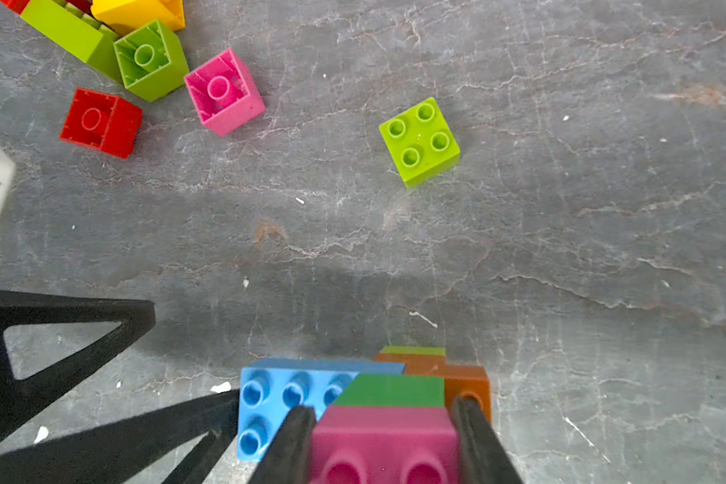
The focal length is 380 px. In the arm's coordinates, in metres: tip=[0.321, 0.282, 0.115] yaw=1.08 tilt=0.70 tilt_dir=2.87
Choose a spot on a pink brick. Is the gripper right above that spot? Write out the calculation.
Pink brick: at (223, 89)
Spot straight below the gripper: (386, 419)
Gap right in the image ≈ -0.112 m
Gap up in the image ≈ 0.139 m
Image right, in the arm's axes = (cos(yaw), sin(yaw)) = (cos(1.08), sin(1.08)) = (0.471, 0.882)
Image up, in the arm's axes = (-sin(yaw), cos(yaw)) = (-0.882, 0.471)
Move = gap right * image right + gap up * image up = -0.112 * (0.471, 0.882) + 0.139 * (-0.882, 0.471) = (-0.175, -0.033) m
Target = tip + move = (0.321, 0.282) + (-0.175, -0.033) = (0.146, 0.249) m
Distance to move = sqrt((-0.175)^2 + (-0.033)^2) = 0.178 m
Lined up (within 0.02 m)? 0.178 >= 0.02, so no
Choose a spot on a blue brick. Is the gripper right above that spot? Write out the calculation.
Blue brick: at (280, 383)
Spot straight below the gripper: (386, 419)
Gap right in the image ≈ -0.048 m
Gap up in the image ≈ -0.001 m
Image right, in the arm's axes = (cos(yaw), sin(yaw)) = (cos(1.08), sin(1.08)) = (0.471, 0.882)
Image up, in the arm's axes = (-sin(yaw), cos(yaw)) = (-0.882, 0.471)
Move = gap right * image right + gap up * image up = -0.048 * (0.471, 0.882) + (-0.001) * (-0.882, 0.471) = (-0.022, -0.043) m
Target = tip + move = (0.321, 0.282) + (-0.022, -0.043) = (0.299, 0.239) m
Distance to move = sqrt((-0.022)^2 + (-0.043)^2) = 0.048 m
Lined up (within 0.02 m)? 0.048 >= 0.02, so no
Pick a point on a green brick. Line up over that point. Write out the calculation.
Green brick: at (421, 144)
Spot straight below the gripper: (386, 419)
Gap right in the image ≈ 0.004 m
Gap up in the image ≈ 0.099 m
Image right, in the arm's axes = (cos(yaw), sin(yaw)) = (cos(1.08), sin(1.08)) = (0.471, 0.882)
Image up, in the arm's axes = (-sin(yaw), cos(yaw)) = (-0.882, 0.471)
Move = gap right * image right + gap up * image up = 0.004 * (0.471, 0.882) + 0.099 * (-0.882, 0.471) = (-0.085, 0.050) m
Target = tip + move = (0.321, 0.282) + (-0.085, 0.050) = (0.236, 0.332) m
Distance to move = sqrt((-0.085)^2 + 0.050^2) = 0.099 m
Lined up before the move (within 0.02 m)? 0.099 >= 0.02, so no
